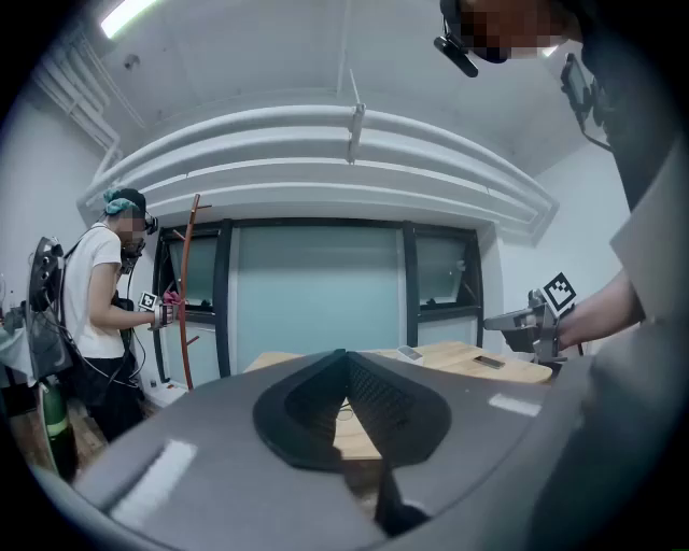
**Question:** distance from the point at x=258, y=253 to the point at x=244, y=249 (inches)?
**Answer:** 6.1 in

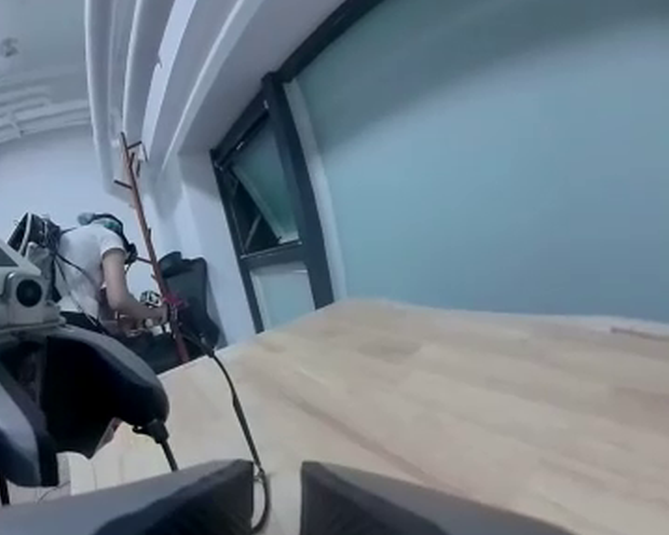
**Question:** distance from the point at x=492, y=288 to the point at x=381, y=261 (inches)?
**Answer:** 19.0 in

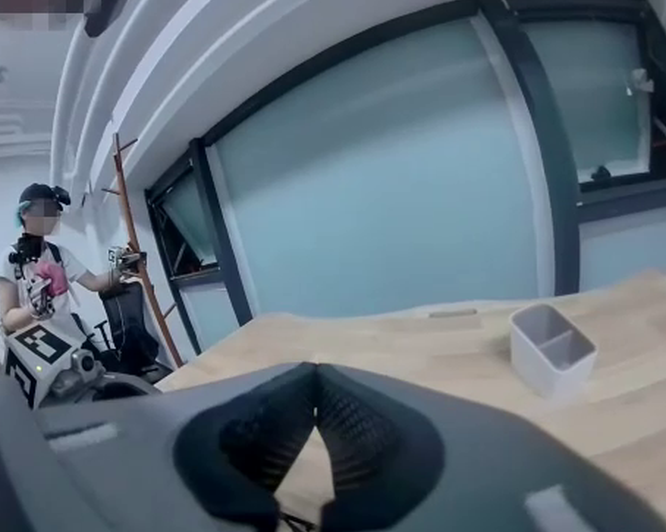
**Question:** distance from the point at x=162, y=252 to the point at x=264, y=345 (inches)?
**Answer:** 72.1 in

